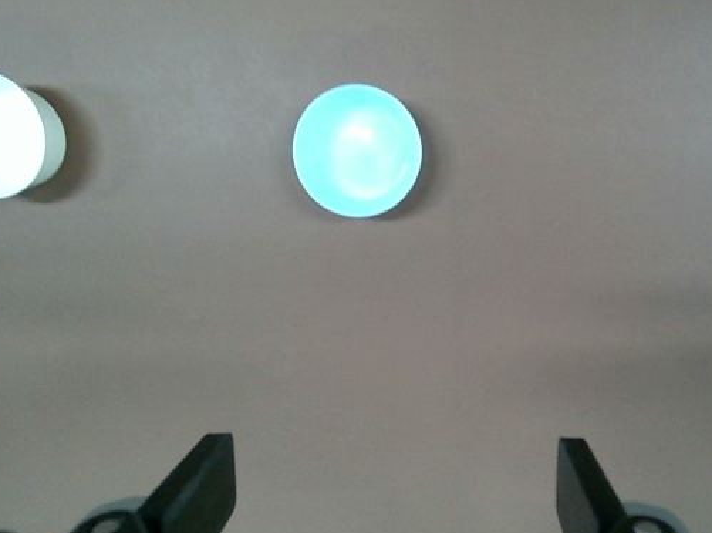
Query: To center the gripper on the blue bowl located at (357, 151), go left or right? Tell me briefly.
Result: Hmm, left.
Query: tcp to the blue bowl located at (357, 151) along the approach axis, how far
Roughly is fine. Tell me briefly.
Result: Roughly 390 mm ahead of the tips.
